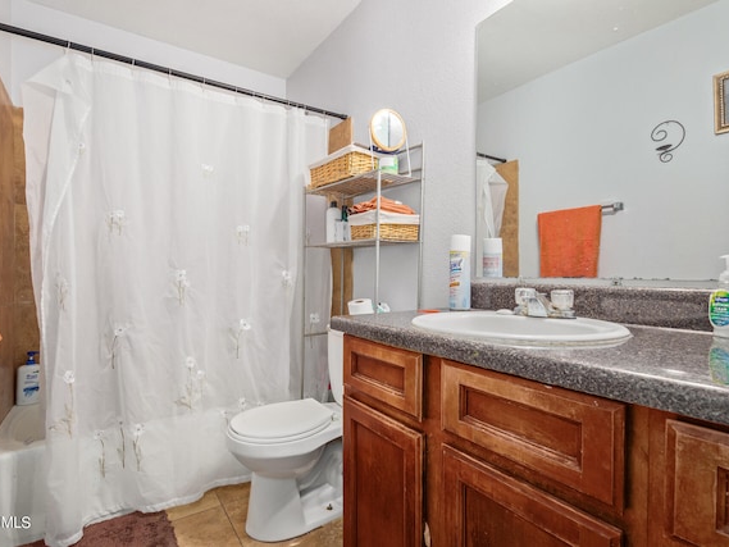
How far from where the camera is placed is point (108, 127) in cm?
155

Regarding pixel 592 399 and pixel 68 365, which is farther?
pixel 68 365

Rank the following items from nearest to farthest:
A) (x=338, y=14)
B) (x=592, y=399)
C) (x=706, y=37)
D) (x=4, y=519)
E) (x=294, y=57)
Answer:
(x=592, y=399) < (x=706, y=37) < (x=4, y=519) < (x=338, y=14) < (x=294, y=57)

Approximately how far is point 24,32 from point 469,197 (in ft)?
5.66

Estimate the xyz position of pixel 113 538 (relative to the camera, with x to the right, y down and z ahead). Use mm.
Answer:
(-972, 1025, 1428)

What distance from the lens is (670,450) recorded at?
0.48 m

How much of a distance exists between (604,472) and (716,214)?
70cm

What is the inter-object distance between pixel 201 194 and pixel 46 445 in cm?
117

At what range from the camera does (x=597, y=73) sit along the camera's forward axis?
107 cm

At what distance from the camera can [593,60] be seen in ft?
3.55

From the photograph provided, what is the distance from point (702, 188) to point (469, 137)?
2.34 ft

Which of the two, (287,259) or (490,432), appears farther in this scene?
(287,259)

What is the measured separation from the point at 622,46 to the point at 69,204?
191 cm

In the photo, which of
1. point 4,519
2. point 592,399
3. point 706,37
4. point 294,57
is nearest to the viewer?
point 592,399

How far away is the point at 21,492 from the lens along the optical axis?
1.40m

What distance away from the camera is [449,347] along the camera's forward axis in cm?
74

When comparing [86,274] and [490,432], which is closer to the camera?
[490,432]

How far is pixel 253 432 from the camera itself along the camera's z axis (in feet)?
4.61

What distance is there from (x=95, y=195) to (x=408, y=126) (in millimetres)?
1359

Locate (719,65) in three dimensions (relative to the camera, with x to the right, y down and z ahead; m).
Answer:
(0.78, -0.46, 0.87)

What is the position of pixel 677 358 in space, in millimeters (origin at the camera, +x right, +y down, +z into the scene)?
(475, 129, 595)

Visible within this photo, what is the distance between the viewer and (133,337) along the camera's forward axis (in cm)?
159

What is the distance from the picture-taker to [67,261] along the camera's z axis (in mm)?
1437
